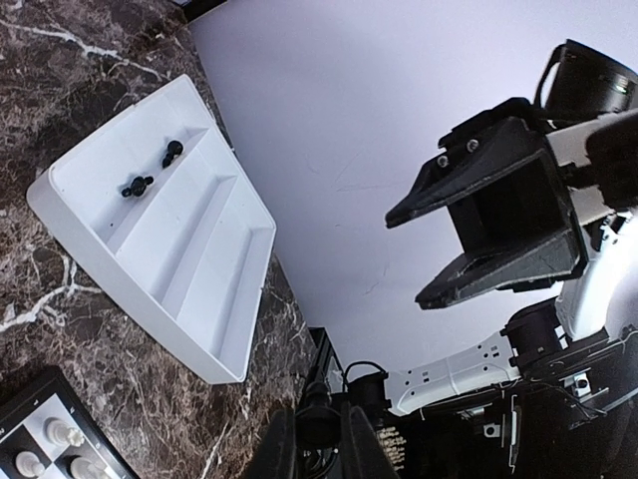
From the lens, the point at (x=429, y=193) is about 12cm away.
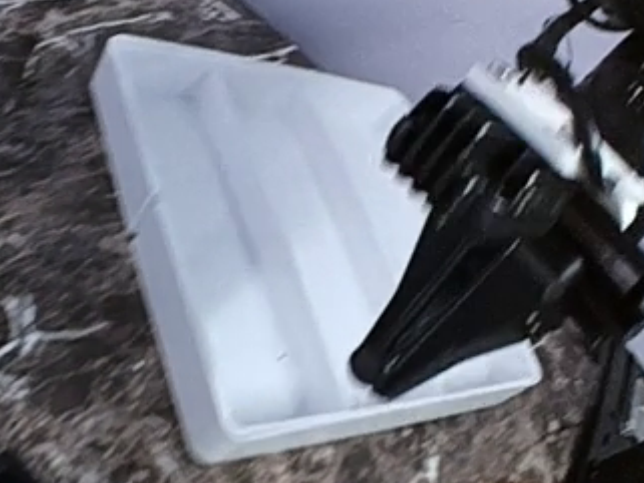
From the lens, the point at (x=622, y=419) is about 59cm away.
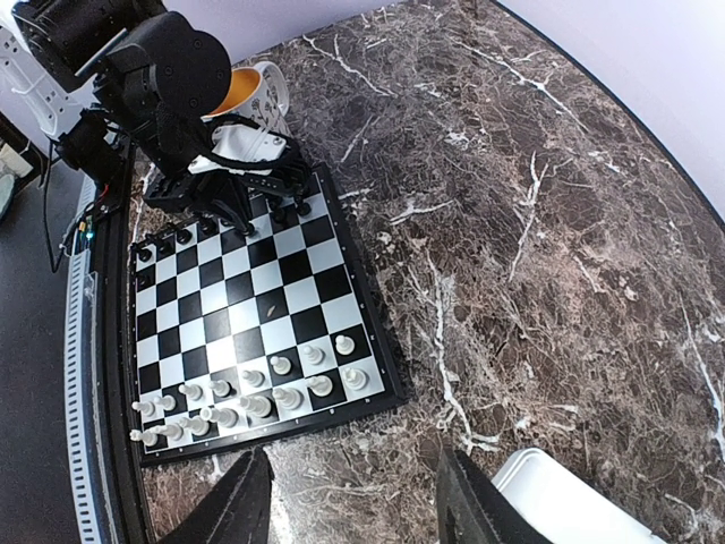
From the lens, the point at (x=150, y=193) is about 31cm away.
